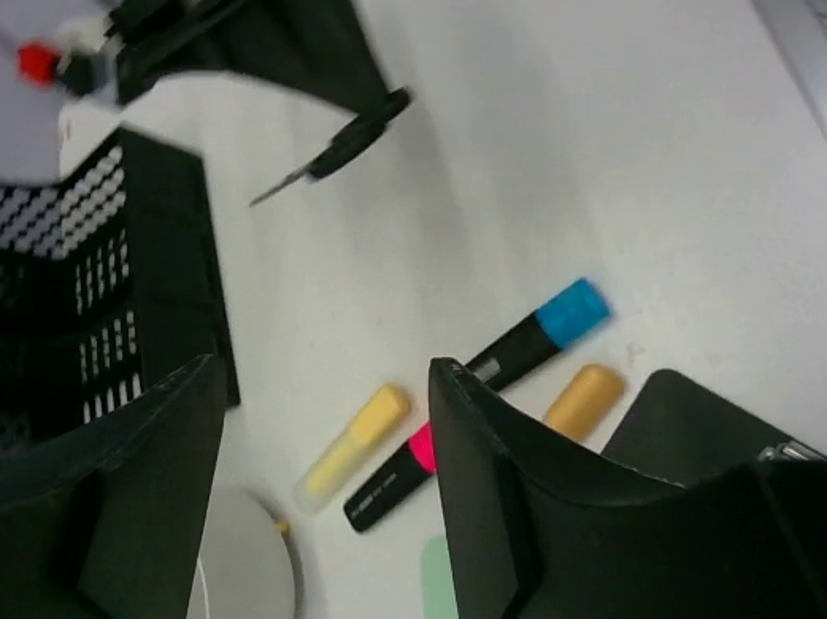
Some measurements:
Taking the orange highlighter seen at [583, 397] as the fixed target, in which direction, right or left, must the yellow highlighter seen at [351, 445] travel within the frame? right
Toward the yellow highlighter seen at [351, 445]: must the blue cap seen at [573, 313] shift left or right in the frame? left
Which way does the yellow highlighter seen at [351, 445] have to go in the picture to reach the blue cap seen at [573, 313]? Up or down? up
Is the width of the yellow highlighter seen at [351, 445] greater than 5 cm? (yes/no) no
